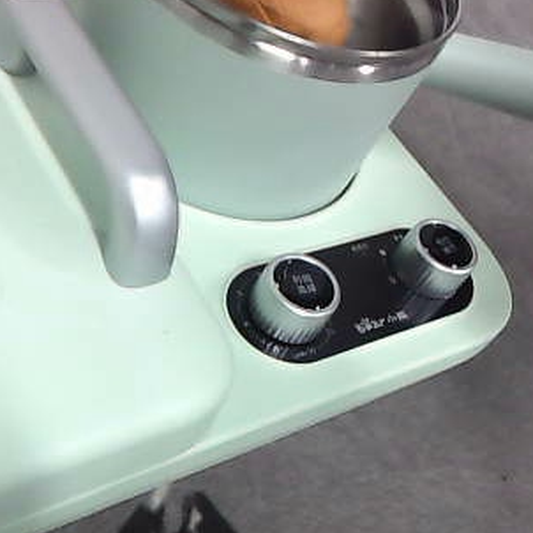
Operator: Estimate how far from the lens the knob at [293, 300] is. Report lengths in inches. Tell me briefly.
Robot: 12.6 inches.
Operator: How wide is the knob at [293, 300] from the gripper's point of view (inches)? Tell me briefly.
Robot: Something like 1.3 inches.
